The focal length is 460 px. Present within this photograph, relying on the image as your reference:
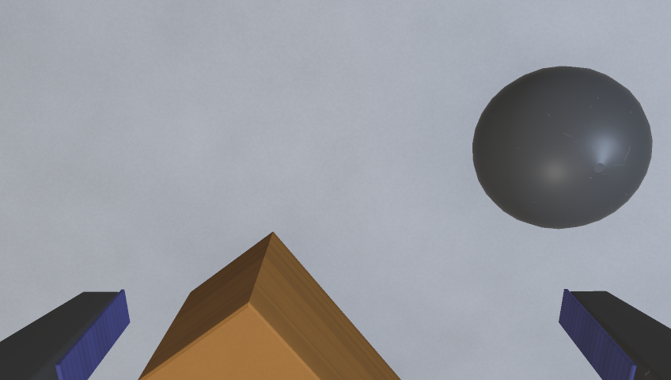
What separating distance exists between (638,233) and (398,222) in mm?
80

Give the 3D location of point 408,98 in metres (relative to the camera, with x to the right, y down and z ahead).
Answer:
(0.022, -0.028, 0.141)

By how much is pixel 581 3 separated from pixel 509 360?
0.12 meters

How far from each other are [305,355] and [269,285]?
0.02m

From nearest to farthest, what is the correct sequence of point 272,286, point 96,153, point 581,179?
point 581,179 → point 272,286 → point 96,153

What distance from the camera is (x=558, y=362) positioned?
0.552ft

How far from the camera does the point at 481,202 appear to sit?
151 millimetres

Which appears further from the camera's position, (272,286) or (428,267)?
(428,267)

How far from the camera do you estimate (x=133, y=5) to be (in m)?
0.13

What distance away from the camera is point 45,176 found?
0.15 m

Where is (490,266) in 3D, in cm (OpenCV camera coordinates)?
(5.3, 2.6, 15.7)

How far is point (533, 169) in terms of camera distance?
0.354 ft

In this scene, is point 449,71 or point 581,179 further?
point 449,71

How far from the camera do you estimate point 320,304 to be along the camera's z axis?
148mm

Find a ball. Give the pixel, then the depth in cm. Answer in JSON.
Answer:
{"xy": [562, 147], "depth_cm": 10.4}

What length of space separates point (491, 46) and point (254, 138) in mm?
77

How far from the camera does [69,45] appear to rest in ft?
0.45

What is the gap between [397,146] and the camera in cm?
14.5
